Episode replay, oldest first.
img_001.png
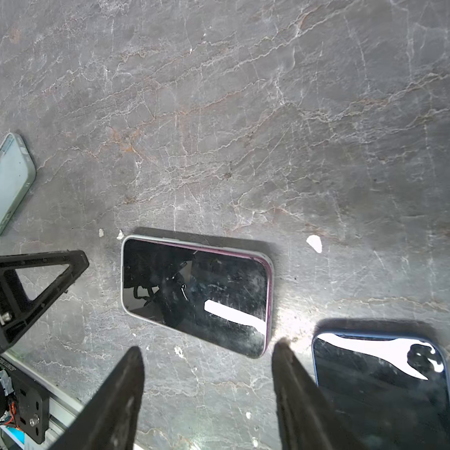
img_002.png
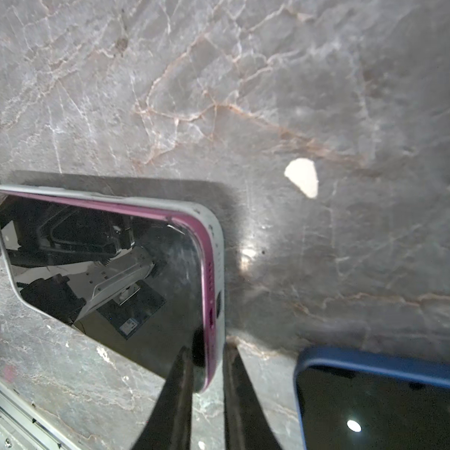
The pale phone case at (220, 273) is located 0.031 meters from the end effector's fingertips.
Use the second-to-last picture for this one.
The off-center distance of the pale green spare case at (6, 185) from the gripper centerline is 0.288 meters left.
